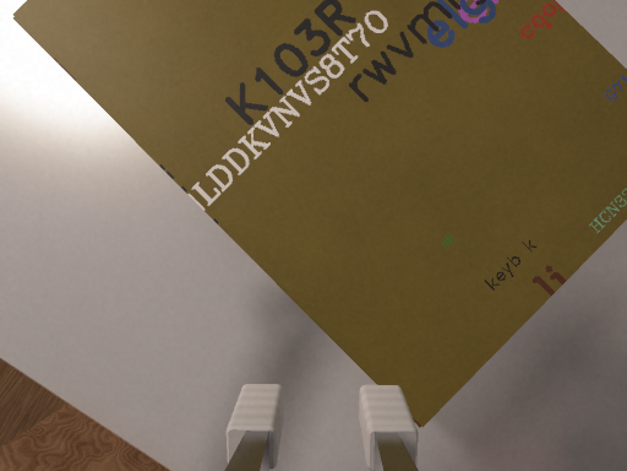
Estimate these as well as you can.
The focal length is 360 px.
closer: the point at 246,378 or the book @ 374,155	the book @ 374,155
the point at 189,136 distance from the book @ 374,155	68 mm
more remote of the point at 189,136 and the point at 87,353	the point at 87,353
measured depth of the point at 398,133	132 mm
